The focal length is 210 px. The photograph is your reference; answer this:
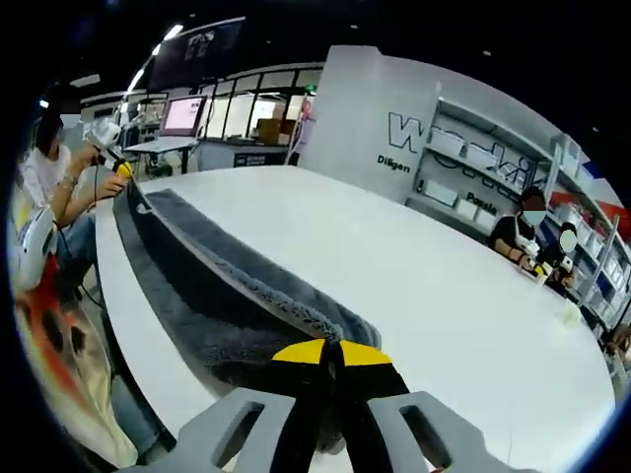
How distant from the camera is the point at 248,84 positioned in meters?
3.304

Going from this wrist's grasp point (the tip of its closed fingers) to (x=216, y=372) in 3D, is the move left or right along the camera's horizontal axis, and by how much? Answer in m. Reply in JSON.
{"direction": "left", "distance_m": 0.121}

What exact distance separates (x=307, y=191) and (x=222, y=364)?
2.358 ft

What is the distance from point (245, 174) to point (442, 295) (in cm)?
87.6

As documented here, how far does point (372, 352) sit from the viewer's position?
0.092 meters

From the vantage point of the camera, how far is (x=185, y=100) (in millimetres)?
663

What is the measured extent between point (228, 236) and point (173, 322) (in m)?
0.231

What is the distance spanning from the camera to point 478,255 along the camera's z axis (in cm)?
69.6

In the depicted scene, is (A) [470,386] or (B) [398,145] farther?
(B) [398,145]

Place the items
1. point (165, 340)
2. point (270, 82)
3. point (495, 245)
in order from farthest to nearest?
point (270, 82) > point (495, 245) > point (165, 340)

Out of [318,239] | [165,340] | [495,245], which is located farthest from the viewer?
[495,245]

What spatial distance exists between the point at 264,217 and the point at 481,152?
239.9cm

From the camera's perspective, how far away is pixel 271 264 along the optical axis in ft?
1.121

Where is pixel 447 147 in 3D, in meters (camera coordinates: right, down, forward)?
(1.334, -1.088, 1.853)

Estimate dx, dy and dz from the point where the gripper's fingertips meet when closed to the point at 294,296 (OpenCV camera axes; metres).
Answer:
(-0.058, 0.018, 0.164)

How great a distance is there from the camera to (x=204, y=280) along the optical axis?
0.775 feet

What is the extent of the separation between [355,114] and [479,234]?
7.183ft

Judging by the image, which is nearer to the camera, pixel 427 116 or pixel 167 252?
pixel 167 252

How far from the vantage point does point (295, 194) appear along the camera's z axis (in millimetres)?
733

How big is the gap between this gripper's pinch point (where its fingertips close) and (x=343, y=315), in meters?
0.159

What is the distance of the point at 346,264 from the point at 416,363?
23.2 cm

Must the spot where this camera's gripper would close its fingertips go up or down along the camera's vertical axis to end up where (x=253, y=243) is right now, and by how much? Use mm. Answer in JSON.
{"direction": "up", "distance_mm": 58}

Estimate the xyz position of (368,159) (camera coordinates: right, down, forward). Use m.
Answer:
(0.552, -1.147, 2.577)

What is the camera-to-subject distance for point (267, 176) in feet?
2.926

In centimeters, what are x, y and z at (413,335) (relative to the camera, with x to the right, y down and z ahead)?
(13.1, 13.7, 27.6)

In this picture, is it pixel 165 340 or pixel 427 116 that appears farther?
pixel 427 116

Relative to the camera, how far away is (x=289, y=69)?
112.14 inches
